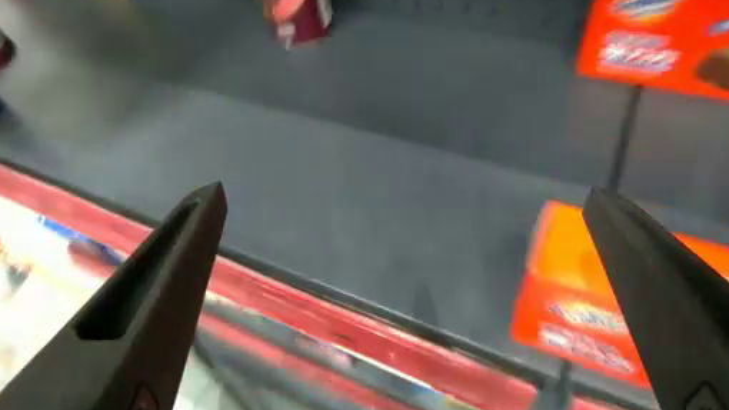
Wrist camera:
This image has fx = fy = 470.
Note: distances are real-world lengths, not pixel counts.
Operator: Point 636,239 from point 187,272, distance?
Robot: approx 0.097 m
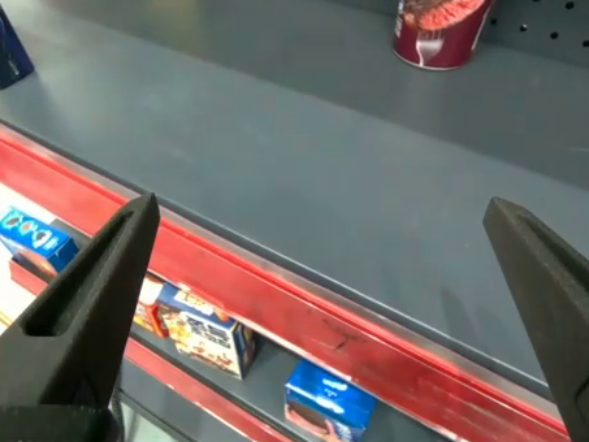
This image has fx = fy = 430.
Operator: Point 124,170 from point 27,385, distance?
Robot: approx 0.256 m
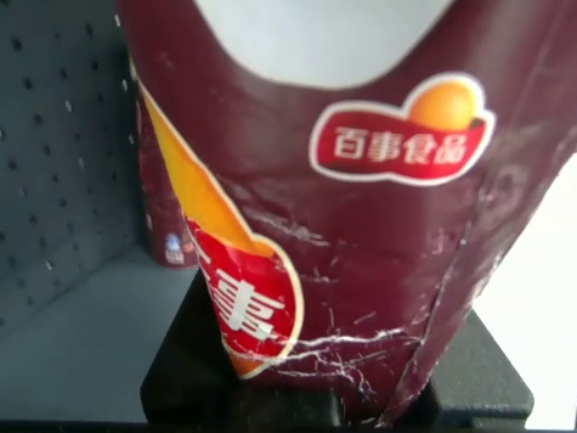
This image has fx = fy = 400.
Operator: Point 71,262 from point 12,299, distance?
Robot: approx 0.053 m
